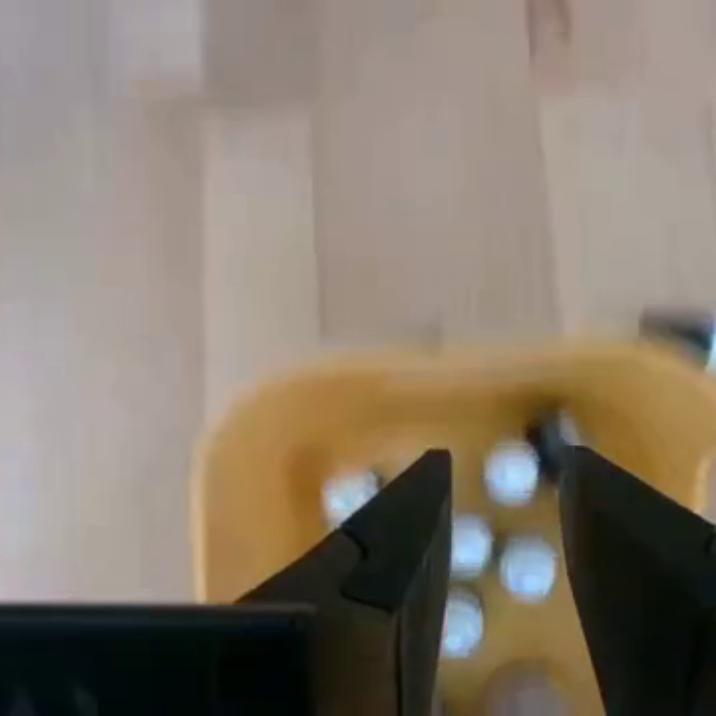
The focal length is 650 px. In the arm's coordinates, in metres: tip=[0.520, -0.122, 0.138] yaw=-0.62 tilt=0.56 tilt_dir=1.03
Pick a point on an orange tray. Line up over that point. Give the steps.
Orange tray: at (353, 414)
Going straight down, the gripper lands at: (502, 487)
Error right in the picture: about -0.049 m
Error up in the picture: about 0.024 m
Picture right, in the arm's axes = (cos(yaw), sin(yaw)) = (cos(-0.62), sin(-0.62)) = (0.814, -0.581)
Picture up, in the arm's axes = (-sin(yaw), cos(yaw)) = (0.581, 0.814)
Move = error right * picture right + error up * picture up = -0.049 * (0.814, -0.581) + 0.024 * (0.581, 0.814) = (-0.026, 0.048) m
New position = tip + move = (0.520, -0.122) + (-0.026, 0.048) = (0.494, -0.074) m
Length of the move = sqrt((-0.026)^2 + 0.048^2) = 0.055 m
Lined up before moving (within 0.02 m)? 0.055 >= 0.02, so no
